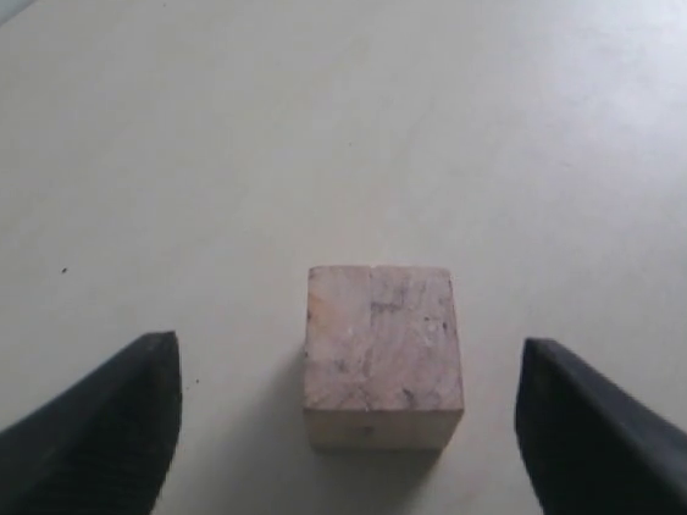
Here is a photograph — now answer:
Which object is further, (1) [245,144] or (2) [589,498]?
(1) [245,144]

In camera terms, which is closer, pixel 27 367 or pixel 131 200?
pixel 27 367

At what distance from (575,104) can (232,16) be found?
0.161m

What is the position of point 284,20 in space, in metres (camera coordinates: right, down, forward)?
(-0.028, -0.112, 0.279)

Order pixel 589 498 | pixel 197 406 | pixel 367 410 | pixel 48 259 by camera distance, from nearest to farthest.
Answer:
pixel 589 498 → pixel 367 410 → pixel 197 406 → pixel 48 259

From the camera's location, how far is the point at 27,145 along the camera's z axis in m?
0.239

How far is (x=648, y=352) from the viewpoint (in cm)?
19.3

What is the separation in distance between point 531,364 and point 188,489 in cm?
10.8

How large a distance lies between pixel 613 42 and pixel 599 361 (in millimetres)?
158

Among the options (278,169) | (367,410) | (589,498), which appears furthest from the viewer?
(278,169)

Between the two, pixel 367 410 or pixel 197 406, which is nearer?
pixel 367 410

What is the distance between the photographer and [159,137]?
0.241 metres

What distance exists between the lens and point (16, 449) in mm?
77

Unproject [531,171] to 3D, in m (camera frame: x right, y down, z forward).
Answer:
(0.073, -0.033, 0.231)

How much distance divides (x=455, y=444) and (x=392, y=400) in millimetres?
44

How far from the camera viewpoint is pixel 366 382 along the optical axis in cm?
14.8

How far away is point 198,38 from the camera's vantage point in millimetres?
272

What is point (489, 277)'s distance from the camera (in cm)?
20.7

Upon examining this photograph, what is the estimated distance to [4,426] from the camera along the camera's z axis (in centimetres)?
18.3

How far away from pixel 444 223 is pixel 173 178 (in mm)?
104

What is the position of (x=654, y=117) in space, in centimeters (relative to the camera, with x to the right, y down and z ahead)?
(12.8, -5.8, 24.5)

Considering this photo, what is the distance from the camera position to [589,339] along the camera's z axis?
19.5 centimetres

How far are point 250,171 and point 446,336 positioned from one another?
113 mm
